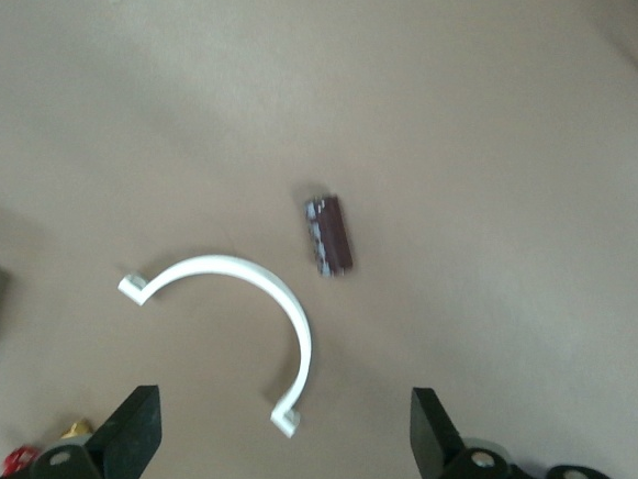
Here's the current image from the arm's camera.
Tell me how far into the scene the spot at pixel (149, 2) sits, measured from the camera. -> approximately 33.6 centimeters
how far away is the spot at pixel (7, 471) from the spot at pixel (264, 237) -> approximately 31.0 centimeters
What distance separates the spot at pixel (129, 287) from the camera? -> approximately 35.0 centimeters
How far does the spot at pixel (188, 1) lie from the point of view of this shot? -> approximately 33.5 centimeters
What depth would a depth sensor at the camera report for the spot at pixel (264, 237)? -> approximately 36.6 centimeters
